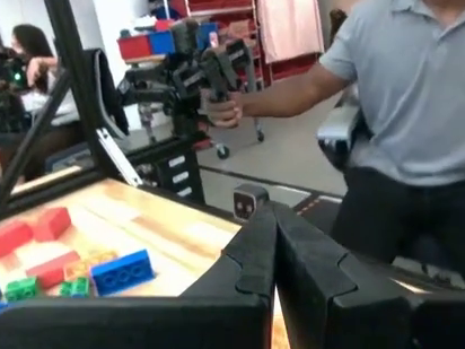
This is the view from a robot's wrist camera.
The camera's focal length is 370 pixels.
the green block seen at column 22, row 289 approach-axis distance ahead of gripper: 22.0 cm.
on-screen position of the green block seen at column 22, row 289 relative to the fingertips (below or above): Below.
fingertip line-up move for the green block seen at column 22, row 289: Left 24.1 cm, then down 20.5 cm.
